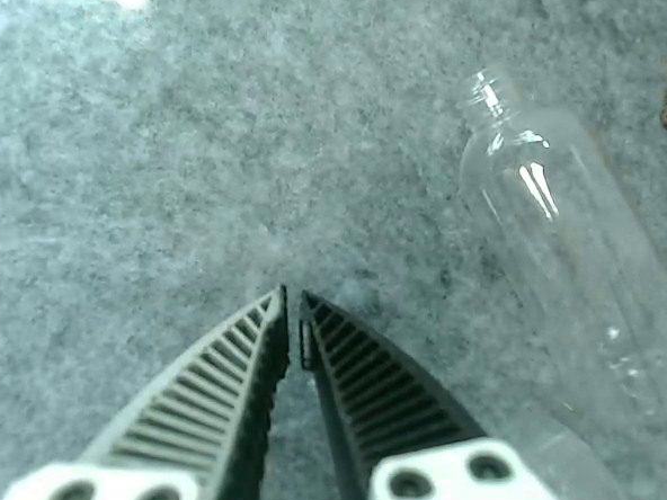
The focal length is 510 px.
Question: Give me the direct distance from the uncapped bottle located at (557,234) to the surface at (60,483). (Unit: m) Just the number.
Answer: 0.147

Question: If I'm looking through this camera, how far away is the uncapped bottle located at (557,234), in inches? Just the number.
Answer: 6.4

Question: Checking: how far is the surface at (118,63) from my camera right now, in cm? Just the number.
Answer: 14.2

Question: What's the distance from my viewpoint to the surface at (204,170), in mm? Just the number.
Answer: 142

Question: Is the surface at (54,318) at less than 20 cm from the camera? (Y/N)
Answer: Y.

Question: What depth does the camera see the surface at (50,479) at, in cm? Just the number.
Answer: 7.1

